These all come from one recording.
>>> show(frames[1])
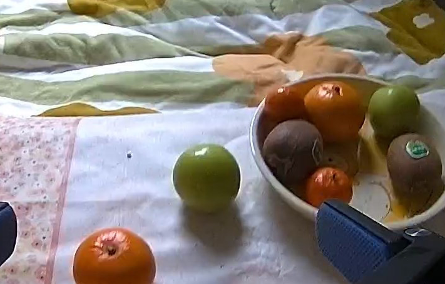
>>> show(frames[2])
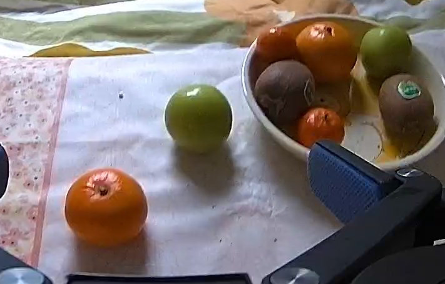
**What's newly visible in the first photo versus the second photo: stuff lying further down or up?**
up

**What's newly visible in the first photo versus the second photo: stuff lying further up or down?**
up

